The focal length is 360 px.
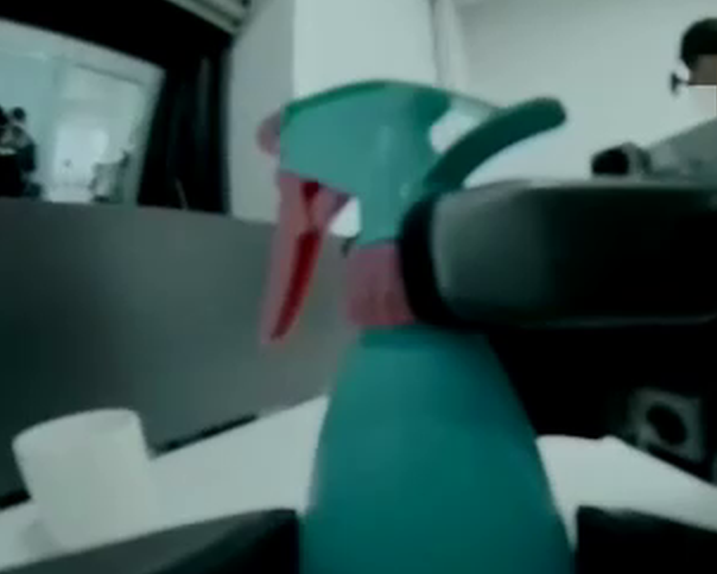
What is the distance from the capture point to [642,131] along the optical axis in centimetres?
135.8

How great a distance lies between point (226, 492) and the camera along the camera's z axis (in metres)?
0.260

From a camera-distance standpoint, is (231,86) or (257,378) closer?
(257,378)

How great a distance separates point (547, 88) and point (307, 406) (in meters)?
1.978

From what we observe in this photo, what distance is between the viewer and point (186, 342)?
0.368 m

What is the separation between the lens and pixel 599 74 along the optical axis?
4.806 feet

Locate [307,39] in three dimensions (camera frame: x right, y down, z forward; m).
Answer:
(-0.147, -0.622, 0.842)

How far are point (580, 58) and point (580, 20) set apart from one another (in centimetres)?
24.9

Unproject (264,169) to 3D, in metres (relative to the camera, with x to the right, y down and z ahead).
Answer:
(-0.221, -0.273, 0.840)

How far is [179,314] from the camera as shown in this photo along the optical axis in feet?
1.199

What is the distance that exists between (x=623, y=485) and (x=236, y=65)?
3.791 ft

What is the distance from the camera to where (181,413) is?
1.155 ft

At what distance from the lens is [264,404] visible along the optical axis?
0.434 meters

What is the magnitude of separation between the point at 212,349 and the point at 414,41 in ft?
5.376

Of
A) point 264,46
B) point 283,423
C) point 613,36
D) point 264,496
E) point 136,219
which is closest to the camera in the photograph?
point 264,496

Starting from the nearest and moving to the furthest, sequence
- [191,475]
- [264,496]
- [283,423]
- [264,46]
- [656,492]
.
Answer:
[656,492] < [264,496] < [191,475] < [283,423] < [264,46]

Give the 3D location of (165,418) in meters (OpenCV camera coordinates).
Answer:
(-0.199, 0.126, 0.337)

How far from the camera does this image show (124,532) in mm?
174

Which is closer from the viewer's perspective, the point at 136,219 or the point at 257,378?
the point at 136,219

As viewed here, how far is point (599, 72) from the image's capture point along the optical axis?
1.464 m

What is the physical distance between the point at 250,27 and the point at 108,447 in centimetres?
106.7

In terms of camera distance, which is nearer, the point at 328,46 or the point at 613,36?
the point at 328,46

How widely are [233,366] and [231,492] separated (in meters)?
0.170
